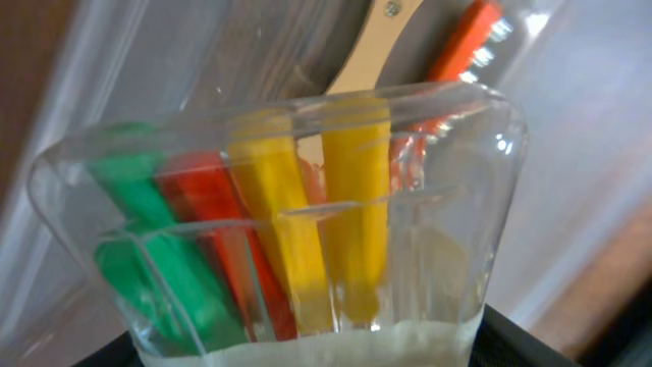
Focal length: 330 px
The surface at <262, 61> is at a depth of 19cm.
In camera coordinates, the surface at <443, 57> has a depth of 19cm.
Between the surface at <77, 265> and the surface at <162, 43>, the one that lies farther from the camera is the surface at <77, 265>.
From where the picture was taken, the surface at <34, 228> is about 21cm away.
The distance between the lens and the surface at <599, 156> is 24cm.
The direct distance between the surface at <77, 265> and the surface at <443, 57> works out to 27cm.
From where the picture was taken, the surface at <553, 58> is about 21cm away.
